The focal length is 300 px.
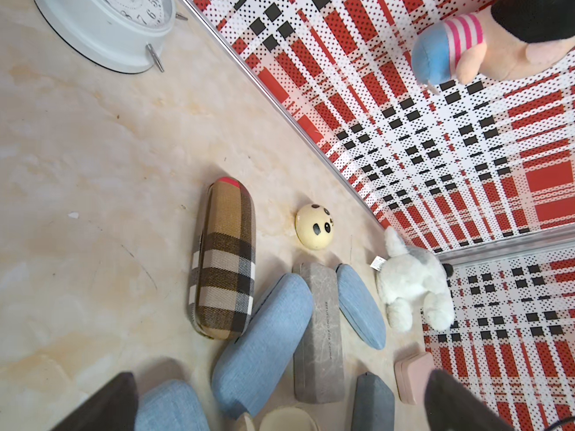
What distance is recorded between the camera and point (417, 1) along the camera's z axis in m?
0.42

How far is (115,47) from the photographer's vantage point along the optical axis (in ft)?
0.88

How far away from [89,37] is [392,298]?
612 millimetres

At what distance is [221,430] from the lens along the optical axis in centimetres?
27.2

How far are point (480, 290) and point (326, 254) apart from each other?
554 mm

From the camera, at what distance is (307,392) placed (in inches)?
13.63

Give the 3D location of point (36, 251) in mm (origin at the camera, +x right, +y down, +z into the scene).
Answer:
(-176, 24, 203)

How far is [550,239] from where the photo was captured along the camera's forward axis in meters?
0.74

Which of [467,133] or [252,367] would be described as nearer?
[252,367]

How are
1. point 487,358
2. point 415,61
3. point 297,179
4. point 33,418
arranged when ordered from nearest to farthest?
1. point 33,418
2. point 415,61
3. point 297,179
4. point 487,358

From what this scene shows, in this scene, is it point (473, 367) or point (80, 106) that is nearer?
point (80, 106)

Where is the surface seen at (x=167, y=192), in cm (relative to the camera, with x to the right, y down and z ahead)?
(-12.2, -2.2, 29.8)

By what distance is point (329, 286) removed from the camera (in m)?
0.42

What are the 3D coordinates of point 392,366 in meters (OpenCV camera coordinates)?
(0.201, 0.274, 0.580)

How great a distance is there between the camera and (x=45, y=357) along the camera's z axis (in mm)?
190

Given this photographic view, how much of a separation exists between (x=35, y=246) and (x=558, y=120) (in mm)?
742

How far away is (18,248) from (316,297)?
30.5 cm

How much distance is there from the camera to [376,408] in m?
0.43

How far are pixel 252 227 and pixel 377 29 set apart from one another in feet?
1.17

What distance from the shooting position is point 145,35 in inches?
10.63

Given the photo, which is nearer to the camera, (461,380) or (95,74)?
(95,74)

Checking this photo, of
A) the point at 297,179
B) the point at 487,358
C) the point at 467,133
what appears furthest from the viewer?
the point at 487,358

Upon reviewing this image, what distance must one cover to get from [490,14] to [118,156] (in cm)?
43.6
